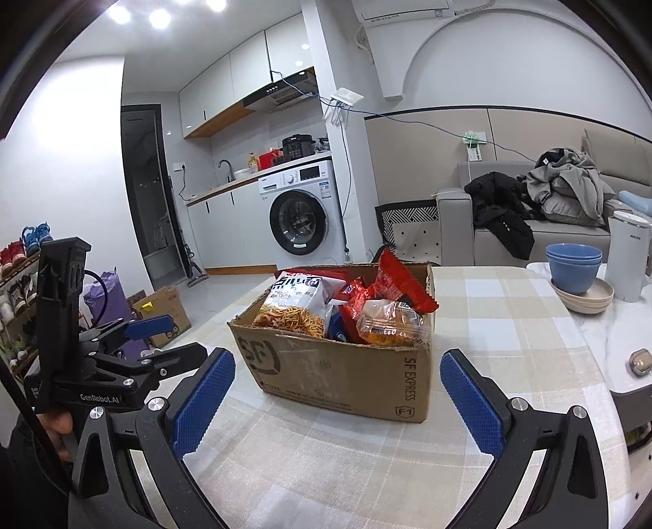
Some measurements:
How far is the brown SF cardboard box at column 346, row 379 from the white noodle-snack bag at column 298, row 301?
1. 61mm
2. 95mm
2
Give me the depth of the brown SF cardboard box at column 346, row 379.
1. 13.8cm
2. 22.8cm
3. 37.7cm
2
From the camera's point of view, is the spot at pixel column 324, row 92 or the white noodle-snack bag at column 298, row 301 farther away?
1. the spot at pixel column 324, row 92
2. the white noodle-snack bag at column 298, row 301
1
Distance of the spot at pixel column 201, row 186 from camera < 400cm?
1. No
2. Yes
2
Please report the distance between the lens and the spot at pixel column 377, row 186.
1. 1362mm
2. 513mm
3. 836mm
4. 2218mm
4
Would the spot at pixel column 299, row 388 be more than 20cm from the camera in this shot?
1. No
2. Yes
2
